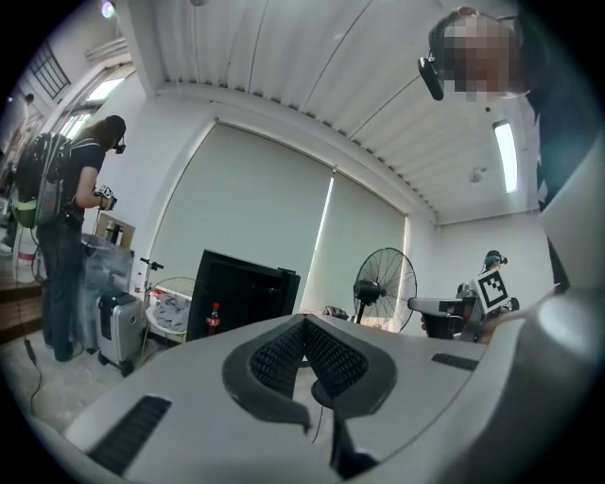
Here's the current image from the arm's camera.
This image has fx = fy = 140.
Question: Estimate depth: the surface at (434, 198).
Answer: Approximately 7.1 feet.

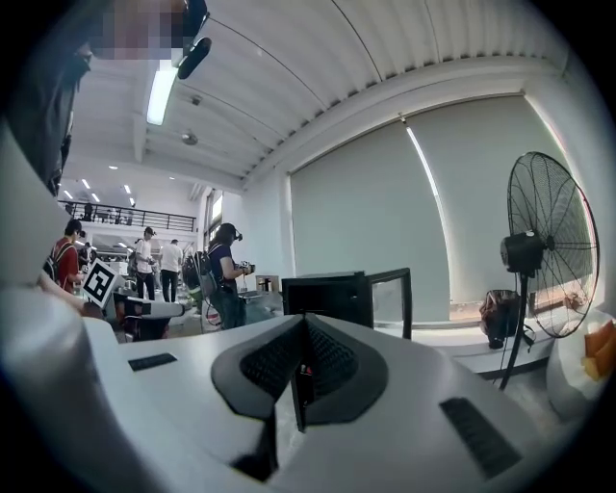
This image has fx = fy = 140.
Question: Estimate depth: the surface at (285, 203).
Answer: Approximately 6.8 feet.

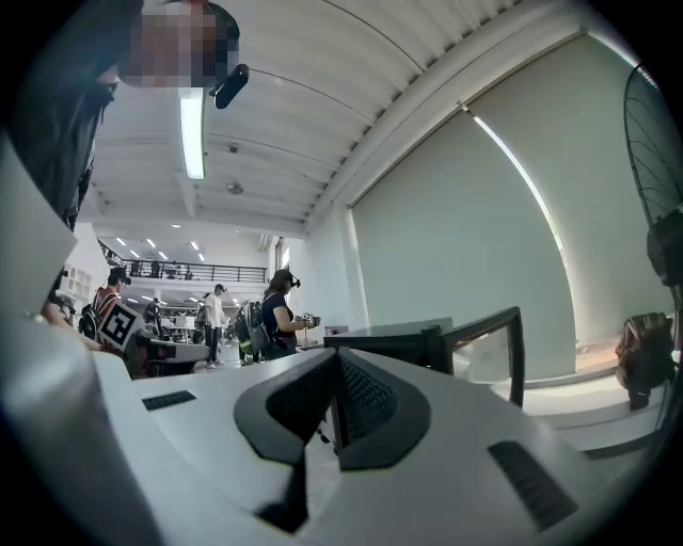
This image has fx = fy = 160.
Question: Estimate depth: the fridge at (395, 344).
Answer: Approximately 1.2 feet.

